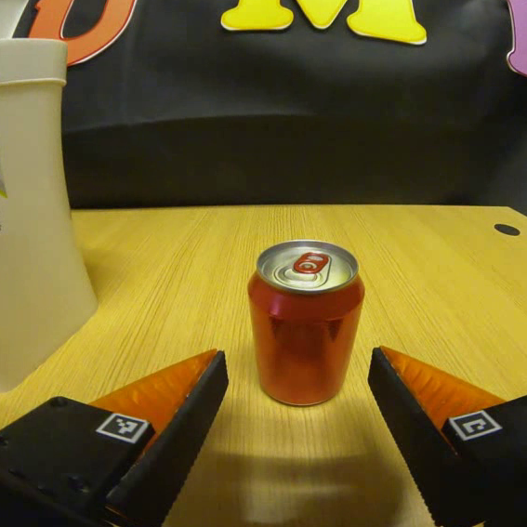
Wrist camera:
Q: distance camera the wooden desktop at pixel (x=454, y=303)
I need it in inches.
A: About 11.4 inches.
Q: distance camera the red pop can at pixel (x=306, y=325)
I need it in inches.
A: About 5.4 inches.
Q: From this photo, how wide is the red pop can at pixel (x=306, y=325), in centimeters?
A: 5.7 centimeters or so.
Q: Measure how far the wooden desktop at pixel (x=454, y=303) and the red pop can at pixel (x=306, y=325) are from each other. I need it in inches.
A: It comes to 8.9 inches.
